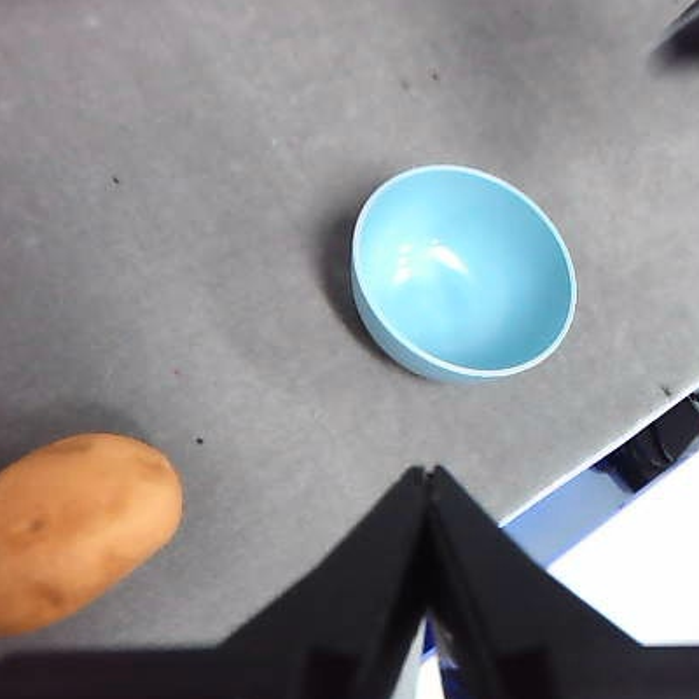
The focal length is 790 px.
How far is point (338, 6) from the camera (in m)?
0.51
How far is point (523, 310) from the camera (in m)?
0.44
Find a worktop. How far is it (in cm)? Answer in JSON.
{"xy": [117, 228], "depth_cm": 40.3}
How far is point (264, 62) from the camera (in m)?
0.47
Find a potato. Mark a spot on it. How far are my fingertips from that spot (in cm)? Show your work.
Where the fingertips would meet: at (431, 523), depth ≈ 12.3 cm
Potato: at (55, 532), depth ≈ 29.4 cm
Ahead = object depth - fingertip depth = 29.4 - 12.3 = 17.1 cm
Right of the fingertips ≈ -13.8 cm
Down from the fingertips ≈ 4.4 cm
Distance = sqrt(ahead^2 + right^2 + down^2) = sqrt(17.1^2 + (-13.8)^2 + 4.4^2) = 22.4 cm
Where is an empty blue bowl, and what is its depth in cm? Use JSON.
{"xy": [463, 271], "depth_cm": 45.8}
